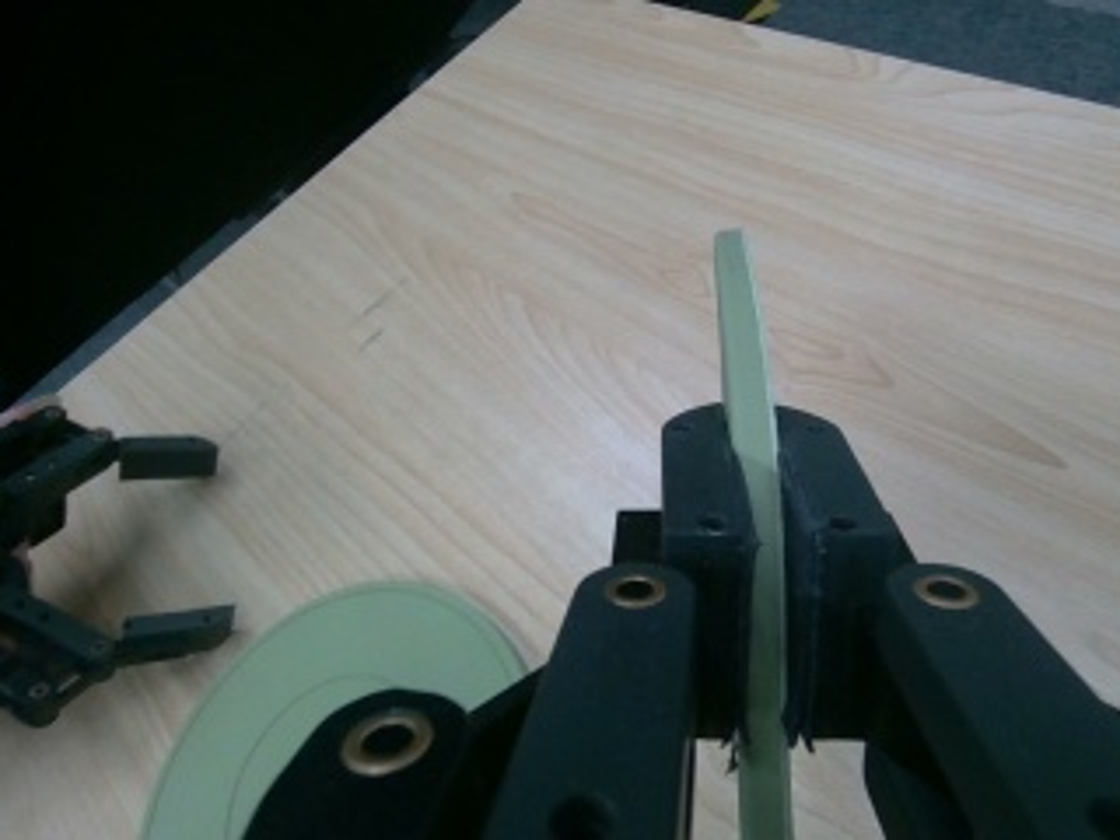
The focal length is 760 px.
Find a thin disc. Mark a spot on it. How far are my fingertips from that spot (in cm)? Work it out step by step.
Where the fingertips would meet: at (737, 463), depth: about 11.2 cm
Thin disc: at (383, 638), depth: about 29.9 cm
Ahead = object depth - fingertip depth = 29.9 - 11.2 = 18.7 cm
Right of the fingertips: about -12.5 cm
Down from the fingertips: about 8.0 cm
Distance = sqrt(ahead^2 + right^2 + down^2) = sqrt(18.7^2 + (-12.5)^2 + 8.0^2) = 23.9 cm
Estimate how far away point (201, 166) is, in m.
0.747
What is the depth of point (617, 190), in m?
0.421
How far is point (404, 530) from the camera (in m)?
0.337
